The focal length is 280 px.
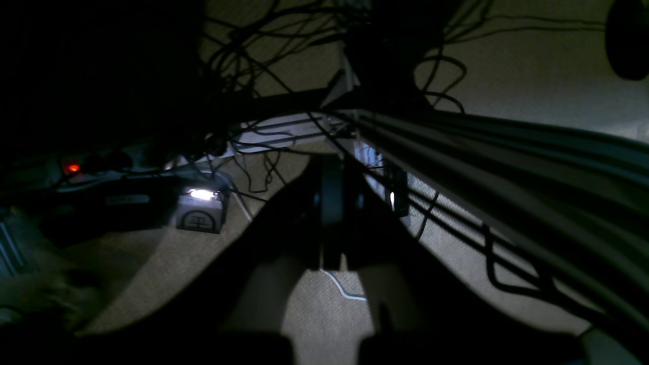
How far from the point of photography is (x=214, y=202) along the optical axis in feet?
1.706

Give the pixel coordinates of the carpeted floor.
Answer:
(324, 324)

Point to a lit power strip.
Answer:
(197,195)

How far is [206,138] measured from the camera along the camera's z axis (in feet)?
1.508

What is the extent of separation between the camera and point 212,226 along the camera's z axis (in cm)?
53.5
